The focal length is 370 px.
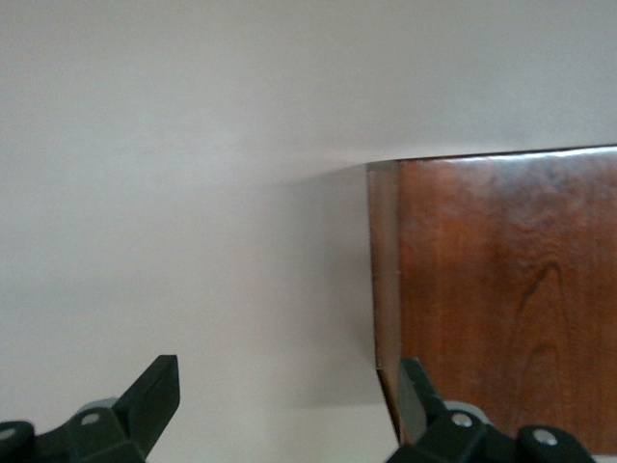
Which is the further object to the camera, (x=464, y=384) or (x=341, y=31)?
(x=341, y=31)

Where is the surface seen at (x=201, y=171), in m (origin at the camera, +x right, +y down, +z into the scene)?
(-0.173, -0.101, 0.584)

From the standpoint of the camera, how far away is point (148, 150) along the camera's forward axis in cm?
58.0

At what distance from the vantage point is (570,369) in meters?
0.400

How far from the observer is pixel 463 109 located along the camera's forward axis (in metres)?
0.562

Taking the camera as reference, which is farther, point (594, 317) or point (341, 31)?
point (341, 31)

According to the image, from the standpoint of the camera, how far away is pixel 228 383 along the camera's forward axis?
2.117ft

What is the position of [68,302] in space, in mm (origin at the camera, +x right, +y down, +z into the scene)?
(-409, 113, 625)

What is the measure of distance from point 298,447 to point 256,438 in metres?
0.076

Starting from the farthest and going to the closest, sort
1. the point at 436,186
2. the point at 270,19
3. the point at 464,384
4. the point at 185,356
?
the point at 185,356 > the point at 270,19 > the point at 464,384 > the point at 436,186

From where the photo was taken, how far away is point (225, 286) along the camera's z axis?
616mm

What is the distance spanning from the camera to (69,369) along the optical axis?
2.117 feet

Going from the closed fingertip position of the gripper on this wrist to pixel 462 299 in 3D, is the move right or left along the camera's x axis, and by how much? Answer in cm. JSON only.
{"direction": "right", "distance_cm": 16.8}

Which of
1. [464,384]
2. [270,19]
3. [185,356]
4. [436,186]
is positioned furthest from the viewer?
[185,356]

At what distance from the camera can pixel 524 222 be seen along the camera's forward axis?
374 millimetres

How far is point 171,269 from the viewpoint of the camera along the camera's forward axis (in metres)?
0.612

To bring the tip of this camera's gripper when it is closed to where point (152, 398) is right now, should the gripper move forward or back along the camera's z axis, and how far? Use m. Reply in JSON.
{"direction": "back", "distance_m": 0.038}

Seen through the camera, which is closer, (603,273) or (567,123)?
(603,273)

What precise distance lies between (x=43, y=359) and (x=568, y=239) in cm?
80.1

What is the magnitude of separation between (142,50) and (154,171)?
0.179 metres

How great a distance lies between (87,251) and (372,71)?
53.5 centimetres

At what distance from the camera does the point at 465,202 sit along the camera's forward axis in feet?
1.220

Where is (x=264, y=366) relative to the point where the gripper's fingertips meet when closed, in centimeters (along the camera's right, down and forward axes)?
(-7.0, 16.1, 47.4)

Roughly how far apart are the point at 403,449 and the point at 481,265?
1.092 ft

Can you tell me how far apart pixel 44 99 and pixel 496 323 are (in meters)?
0.699

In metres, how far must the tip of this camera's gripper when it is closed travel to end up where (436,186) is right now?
0.270

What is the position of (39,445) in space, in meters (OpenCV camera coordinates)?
(-0.074, 0.057, 0.101)
